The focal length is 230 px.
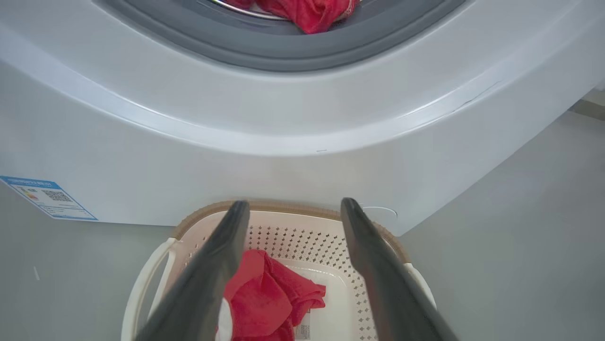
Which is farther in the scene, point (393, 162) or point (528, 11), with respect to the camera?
point (393, 162)

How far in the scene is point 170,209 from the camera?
317 millimetres

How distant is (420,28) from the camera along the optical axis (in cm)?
16.0

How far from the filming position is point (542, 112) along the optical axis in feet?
0.673

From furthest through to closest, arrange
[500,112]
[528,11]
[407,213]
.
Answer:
[407,213]
[500,112]
[528,11]

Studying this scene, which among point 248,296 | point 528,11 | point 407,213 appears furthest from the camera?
point 407,213

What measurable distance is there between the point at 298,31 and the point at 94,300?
0.426 metres

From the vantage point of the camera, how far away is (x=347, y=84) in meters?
0.196

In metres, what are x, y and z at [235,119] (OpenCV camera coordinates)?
(-0.064, -0.042, 0.218)

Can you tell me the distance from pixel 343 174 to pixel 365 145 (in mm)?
50

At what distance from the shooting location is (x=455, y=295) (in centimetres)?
40.2

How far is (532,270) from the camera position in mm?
465

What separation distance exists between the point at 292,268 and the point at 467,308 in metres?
0.319

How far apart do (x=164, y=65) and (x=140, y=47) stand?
0.061ft

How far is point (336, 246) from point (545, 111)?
287mm

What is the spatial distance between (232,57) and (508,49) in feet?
0.703

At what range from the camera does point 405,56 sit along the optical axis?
0.582 ft

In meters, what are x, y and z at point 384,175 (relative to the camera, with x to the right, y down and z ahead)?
(0.098, 0.014, 0.275)

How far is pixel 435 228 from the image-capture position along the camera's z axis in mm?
481

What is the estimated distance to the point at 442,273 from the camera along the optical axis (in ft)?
1.386

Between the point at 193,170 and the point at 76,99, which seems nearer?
the point at 76,99

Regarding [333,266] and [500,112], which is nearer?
[500,112]

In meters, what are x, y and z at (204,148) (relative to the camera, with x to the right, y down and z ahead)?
(-0.096, -0.016, 0.224)
